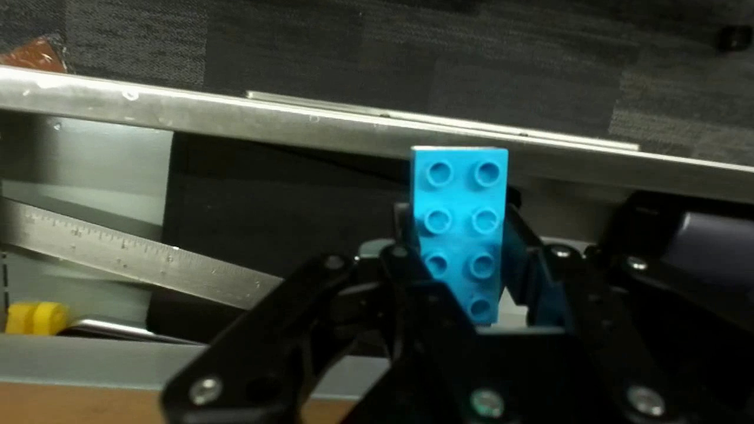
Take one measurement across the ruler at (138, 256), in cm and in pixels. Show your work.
Actual size: about 2.9 cm
Edge pixels: (131, 281), (144, 238)
Apparent size = sqrt((144 - 131)^2 + (281 - 238)^2) = 45 px
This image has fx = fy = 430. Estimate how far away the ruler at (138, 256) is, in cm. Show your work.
Depth = focal length * actual size / apparent size = 430 * 2.9 / 45 = 27.7 cm
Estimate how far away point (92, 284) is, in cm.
27.8
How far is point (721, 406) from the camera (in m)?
0.078
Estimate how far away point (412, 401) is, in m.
0.077
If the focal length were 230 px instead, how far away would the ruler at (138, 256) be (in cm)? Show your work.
Depth = focal length * actual size / apparent size = 230 * 2.9 / 45 = 14.8 cm
